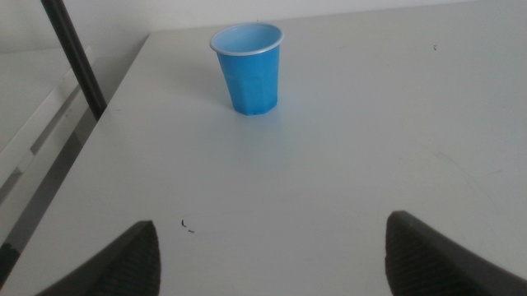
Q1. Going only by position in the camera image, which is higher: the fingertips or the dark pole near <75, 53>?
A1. the dark pole near <75, 53>

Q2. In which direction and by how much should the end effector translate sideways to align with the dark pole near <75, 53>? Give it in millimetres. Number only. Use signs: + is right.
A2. -213

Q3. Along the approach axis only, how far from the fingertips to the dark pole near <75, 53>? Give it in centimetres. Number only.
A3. 32.7

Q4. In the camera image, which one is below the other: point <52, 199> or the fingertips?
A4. the fingertips

